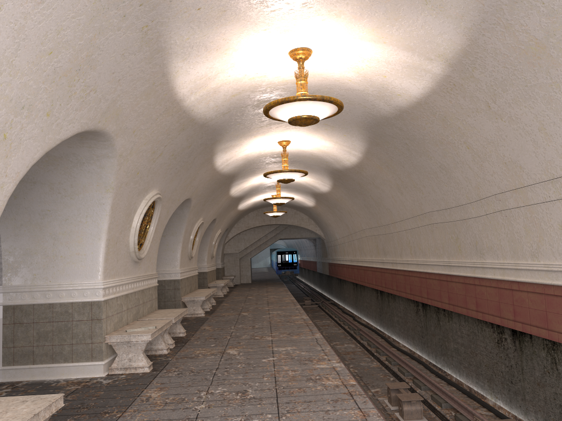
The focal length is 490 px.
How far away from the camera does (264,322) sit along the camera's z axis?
10.8 m

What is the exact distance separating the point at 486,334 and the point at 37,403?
6738mm

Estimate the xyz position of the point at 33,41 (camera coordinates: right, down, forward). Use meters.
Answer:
(-1.69, -1.16, 3.33)

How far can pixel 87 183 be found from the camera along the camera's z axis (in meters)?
6.13

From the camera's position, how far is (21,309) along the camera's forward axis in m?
6.36

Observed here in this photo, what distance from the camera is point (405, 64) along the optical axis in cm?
599

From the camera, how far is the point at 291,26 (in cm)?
543

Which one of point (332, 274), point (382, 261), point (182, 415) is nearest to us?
point (182, 415)

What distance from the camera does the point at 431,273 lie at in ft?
33.0

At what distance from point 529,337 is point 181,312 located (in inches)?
225

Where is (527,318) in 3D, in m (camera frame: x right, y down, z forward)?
(3.25, 1.43, 6.41)

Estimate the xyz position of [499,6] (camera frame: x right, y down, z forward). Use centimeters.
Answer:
(192, -180, 429)

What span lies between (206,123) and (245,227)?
17.6 m

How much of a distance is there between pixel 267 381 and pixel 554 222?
3818 millimetres

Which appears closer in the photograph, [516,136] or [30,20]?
[30,20]

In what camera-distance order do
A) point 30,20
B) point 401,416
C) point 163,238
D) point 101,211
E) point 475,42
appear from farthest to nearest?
point 163,238, point 401,416, point 101,211, point 475,42, point 30,20

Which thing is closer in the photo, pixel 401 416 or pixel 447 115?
pixel 447 115

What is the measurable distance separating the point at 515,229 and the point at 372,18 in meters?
3.42

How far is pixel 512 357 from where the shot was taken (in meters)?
7.06

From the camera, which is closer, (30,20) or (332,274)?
(30,20)

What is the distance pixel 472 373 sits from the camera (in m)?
8.46

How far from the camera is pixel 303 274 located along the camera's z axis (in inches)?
1721

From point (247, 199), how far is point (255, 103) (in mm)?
11537
